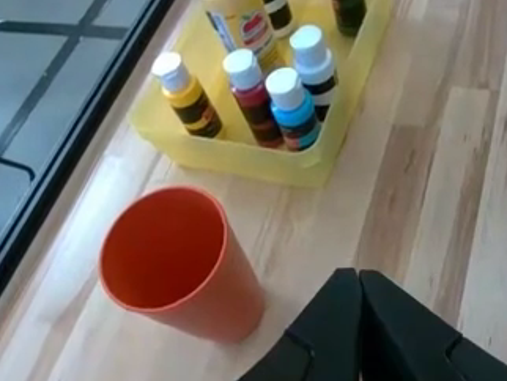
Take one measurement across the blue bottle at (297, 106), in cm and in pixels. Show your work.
Physical span: about 3.1 cm
Endpoints: (275, 114), (312, 102)
Apparent span = sqrt((312 - 275)^2 + (114 - 102)^2) = 39 px
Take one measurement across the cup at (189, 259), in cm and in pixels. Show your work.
Physical span: about 8.3 cm
Endpoints: (165, 324), (214, 197)
Apparent span = sqrt((214 - 165)^2 + (324 - 197)^2) = 136 px
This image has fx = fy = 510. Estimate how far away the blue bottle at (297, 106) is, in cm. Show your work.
Depth = focal length * physical span / apparent span = 510 * 3.1 / 39 = 40.5 cm
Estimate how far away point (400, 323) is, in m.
0.077
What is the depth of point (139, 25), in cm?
62.3
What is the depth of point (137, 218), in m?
0.338
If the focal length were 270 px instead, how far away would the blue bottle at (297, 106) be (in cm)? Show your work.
Depth = focal length * physical span / apparent span = 270 * 3.1 / 39 = 21.5 cm
